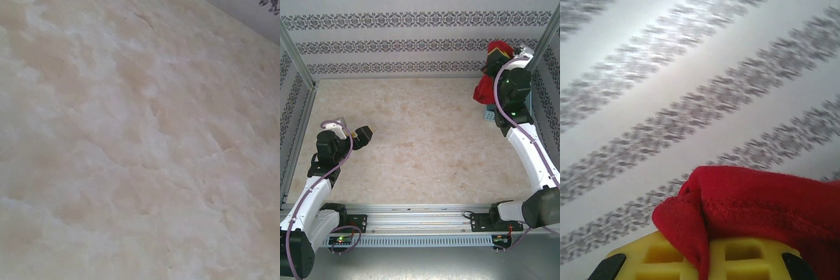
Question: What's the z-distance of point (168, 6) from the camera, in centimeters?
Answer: About 53.6 centimeters from the camera.

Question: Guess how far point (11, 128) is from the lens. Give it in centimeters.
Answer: Roughly 30.9 centimeters from the viewpoint.

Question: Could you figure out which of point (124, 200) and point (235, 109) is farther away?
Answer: point (235, 109)

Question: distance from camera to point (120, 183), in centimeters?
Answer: That's 35.0 centimeters.

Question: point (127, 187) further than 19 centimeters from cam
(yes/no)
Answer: Yes

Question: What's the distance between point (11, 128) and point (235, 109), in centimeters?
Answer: roughly 29.9 centimeters

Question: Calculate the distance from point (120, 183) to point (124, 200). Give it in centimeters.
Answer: It's about 1.5 centimeters.

